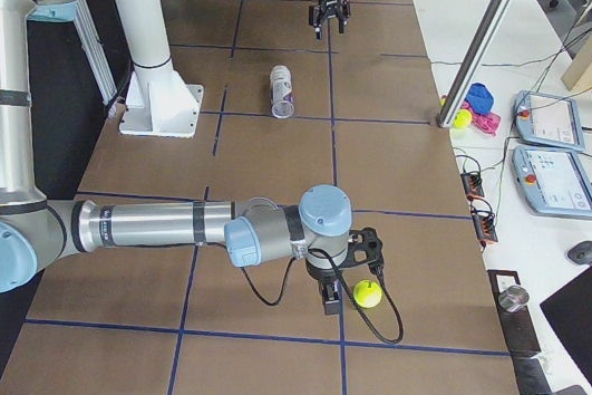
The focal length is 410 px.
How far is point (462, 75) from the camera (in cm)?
128.9
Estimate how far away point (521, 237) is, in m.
1.30
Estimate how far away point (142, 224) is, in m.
0.72
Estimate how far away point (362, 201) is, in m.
1.25
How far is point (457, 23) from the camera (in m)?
2.01
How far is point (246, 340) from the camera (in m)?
1.01
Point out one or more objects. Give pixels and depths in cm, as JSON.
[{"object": "silver metal cup", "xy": [512, 298], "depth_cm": 108.0}, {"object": "yellow tennis ball by post", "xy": [463, 117], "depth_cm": 154.5}, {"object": "pink cloth", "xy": [489, 123], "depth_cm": 157.1}, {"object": "blue cloth", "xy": [479, 98], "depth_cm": 165.8}, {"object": "orange black power strip", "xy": [484, 222], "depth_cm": 128.8}, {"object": "black computer mouse", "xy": [586, 251], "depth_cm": 124.7}]
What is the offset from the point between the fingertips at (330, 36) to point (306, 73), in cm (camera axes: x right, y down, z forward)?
-5.2, 3.1, 25.8
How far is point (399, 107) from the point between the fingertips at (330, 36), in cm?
36.9
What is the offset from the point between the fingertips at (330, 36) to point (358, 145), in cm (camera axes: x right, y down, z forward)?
10.0, 35.4, 3.5
